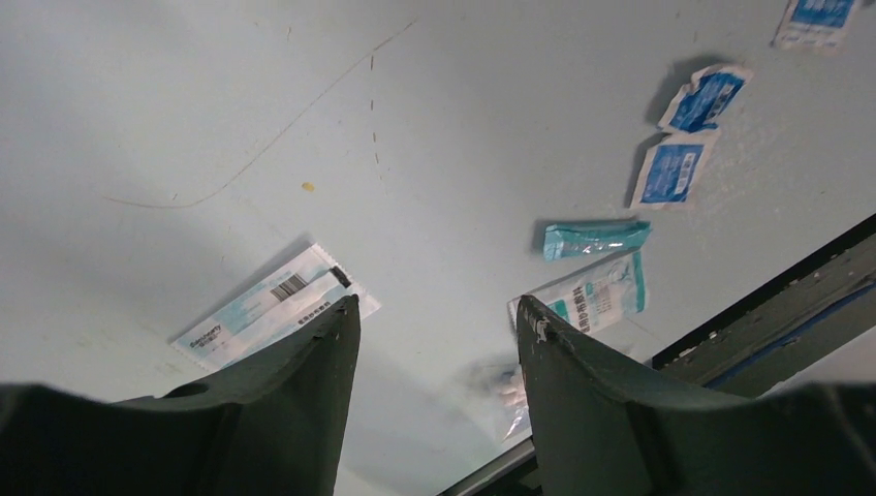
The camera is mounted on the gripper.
Projected onto the approach axis, the distance from the fingertips to the blue-white packet at (704,97) comes to 14.7 centimeters.
Relative to the gripper, the white-blue packet at (677,159) is on the right.
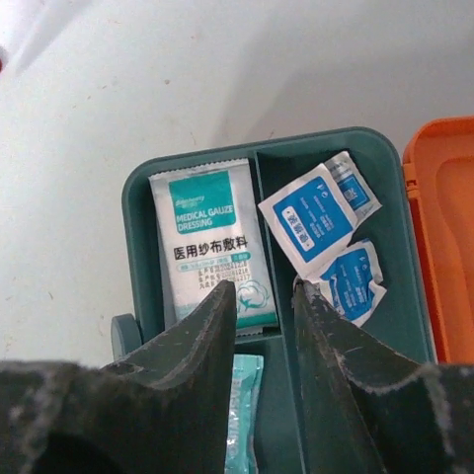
Projected onto the approach axis, the distance from the fingertips to the white gauze dressing packet at (202,195) comes to 9.4 centimeters.
Relative to the gripper, the white gauze dressing packet at (202,195) is on the left.
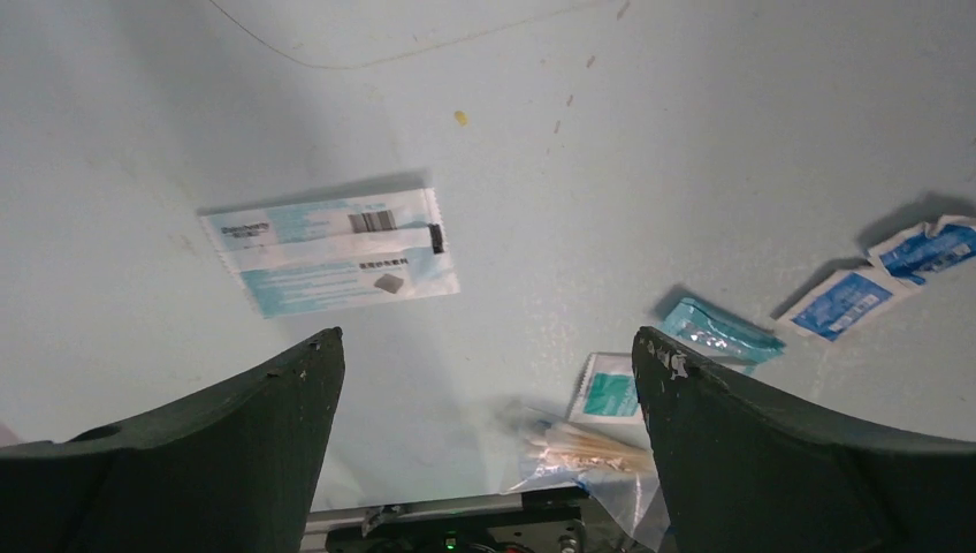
Projected onto the approach axis, the distance from the fingertips to the white-blue packet at (859,293) comes to 7.3 centimeters.
Relative to the gripper, the white-blue packet at (859,293) is on the right.
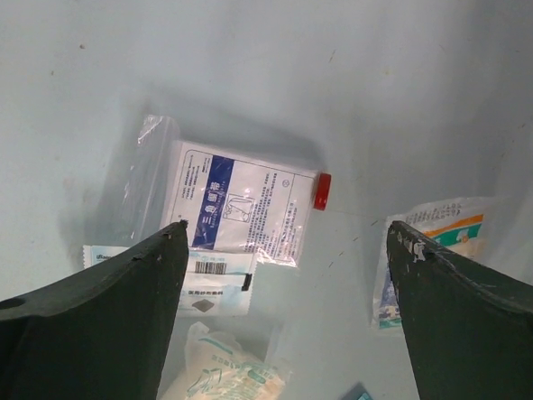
Projected onto the approach axis, the distance from the fingertips to the barcode packet at (215,292) comes to 3.1 centimeters.
Relative to the gripper, the barcode packet at (215,292) is on the left.
